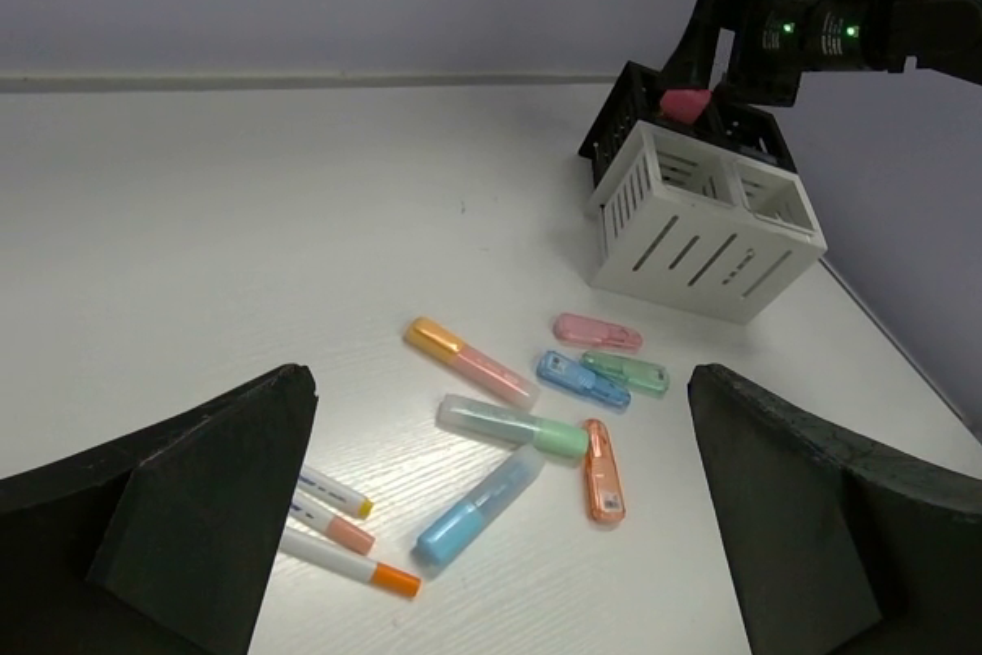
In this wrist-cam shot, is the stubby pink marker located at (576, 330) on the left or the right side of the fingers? right
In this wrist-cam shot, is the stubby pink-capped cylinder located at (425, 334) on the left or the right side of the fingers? left
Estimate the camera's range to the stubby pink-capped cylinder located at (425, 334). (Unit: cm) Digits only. 50.5
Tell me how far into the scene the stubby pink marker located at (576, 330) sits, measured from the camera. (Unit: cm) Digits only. 57.7
